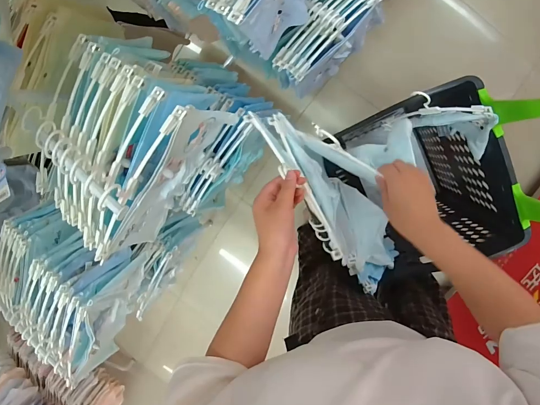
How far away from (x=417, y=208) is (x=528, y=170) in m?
1.149

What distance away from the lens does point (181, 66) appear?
2.368 ft

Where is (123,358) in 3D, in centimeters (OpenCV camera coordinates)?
(-99.3, 97.4, 188.6)

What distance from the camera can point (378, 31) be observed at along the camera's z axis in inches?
46.65

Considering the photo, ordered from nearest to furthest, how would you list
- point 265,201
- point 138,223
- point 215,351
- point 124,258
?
point 215,351 < point 265,201 < point 138,223 < point 124,258

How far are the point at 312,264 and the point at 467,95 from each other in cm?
61.7

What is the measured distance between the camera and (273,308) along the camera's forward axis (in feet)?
1.388

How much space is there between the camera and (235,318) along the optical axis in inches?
16.38

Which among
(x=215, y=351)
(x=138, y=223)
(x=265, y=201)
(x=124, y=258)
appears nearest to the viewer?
(x=215, y=351)

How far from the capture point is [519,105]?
1.496 ft

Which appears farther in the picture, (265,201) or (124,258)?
(124,258)

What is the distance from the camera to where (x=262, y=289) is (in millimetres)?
416

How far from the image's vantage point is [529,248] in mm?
875

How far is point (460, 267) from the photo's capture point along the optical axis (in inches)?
14.74

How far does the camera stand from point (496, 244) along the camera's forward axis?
0.661 m

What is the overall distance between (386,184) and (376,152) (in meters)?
0.192

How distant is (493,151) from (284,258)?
524mm

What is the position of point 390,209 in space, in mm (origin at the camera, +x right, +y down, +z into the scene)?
(160, 8, 431)

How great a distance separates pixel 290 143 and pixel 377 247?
1.295 ft

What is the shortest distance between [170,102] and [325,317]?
0.461m

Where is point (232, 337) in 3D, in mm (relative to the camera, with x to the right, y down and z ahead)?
(-51, 168, 402)

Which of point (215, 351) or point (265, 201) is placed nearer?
point (215, 351)
